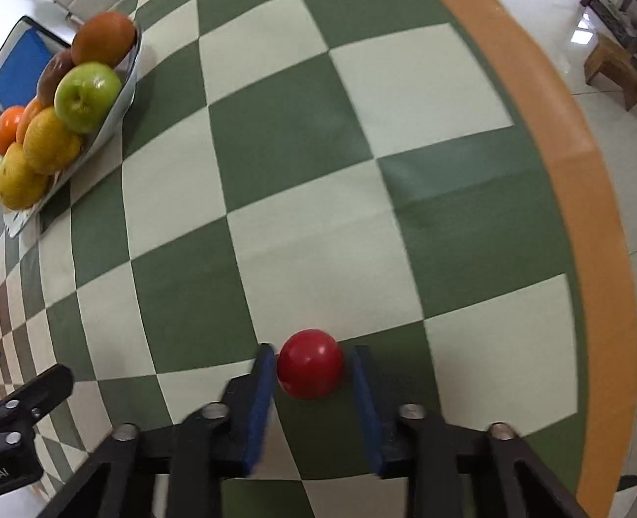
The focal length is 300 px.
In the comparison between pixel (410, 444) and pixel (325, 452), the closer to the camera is pixel (410, 444).
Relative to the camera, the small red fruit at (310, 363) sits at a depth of 11.4cm.
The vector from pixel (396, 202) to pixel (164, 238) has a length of 13.2cm.
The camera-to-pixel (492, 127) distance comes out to 12.1cm.
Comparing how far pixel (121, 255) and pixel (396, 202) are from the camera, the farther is pixel (121, 255).
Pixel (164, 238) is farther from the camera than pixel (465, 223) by 4.1cm.
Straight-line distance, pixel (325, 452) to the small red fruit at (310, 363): 6.2cm.
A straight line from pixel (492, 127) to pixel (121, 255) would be 23.4cm long.
